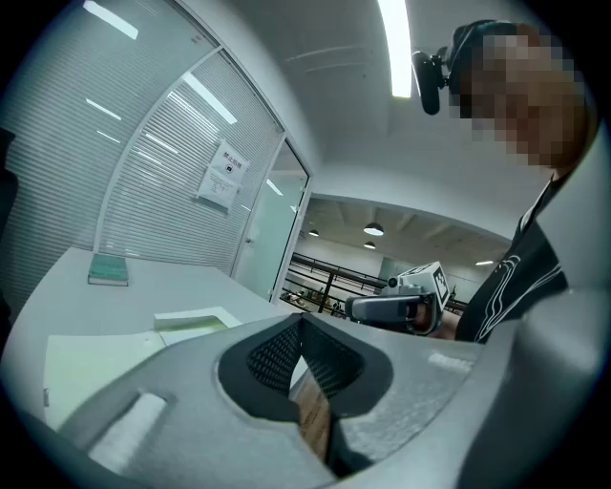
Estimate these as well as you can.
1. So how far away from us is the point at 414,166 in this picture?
about 188.6 centimeters
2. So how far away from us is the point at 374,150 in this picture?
about 218.3 centimeters
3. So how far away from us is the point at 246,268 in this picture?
about 161.5 centimeters
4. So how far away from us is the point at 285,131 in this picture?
about 143.9 centimeters
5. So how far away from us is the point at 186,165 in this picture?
about 73.4 centimeters
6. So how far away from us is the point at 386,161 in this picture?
about 208.0 centimeters
